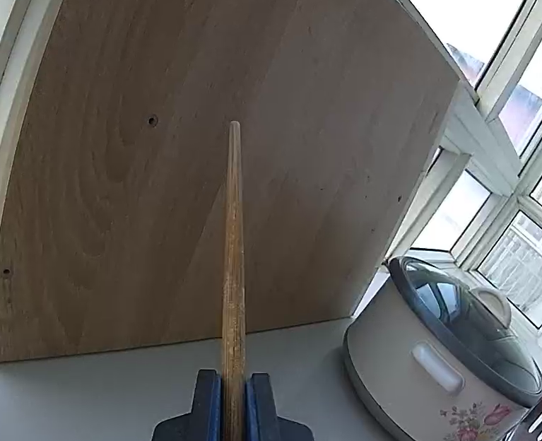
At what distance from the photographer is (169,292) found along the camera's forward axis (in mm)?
381

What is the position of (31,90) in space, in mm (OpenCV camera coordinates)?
(-139, -82, 223)

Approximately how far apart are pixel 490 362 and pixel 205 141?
1.317 feet

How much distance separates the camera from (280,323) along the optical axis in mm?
547

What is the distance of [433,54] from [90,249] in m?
0.463

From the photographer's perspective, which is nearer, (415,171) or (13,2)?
(13,2)

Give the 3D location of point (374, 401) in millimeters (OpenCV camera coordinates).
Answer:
(123, 202, 458)

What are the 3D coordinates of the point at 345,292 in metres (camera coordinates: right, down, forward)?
(0.111, 0.105, 0.635)

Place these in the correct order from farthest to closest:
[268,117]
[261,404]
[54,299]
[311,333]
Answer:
[311,333], [268,117], [54,299], [261,404]

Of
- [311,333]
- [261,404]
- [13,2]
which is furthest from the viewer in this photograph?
[311,333]

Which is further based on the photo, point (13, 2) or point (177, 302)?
point (177, 302)

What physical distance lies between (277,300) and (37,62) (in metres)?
0.381

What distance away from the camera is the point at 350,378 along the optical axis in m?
0.503

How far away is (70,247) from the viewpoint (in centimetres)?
28.9

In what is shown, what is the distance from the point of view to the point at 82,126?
256 millimetres

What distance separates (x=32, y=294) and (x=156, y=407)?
0.472ft

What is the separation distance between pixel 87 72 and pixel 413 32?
37.3cm

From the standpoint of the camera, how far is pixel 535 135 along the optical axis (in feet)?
4.531

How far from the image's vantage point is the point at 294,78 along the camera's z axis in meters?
0.366

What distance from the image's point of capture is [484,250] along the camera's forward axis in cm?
159.0

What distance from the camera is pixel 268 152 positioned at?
0.386 m

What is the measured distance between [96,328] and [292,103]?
0.851 feet

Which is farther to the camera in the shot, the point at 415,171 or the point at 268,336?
the point at 415,171
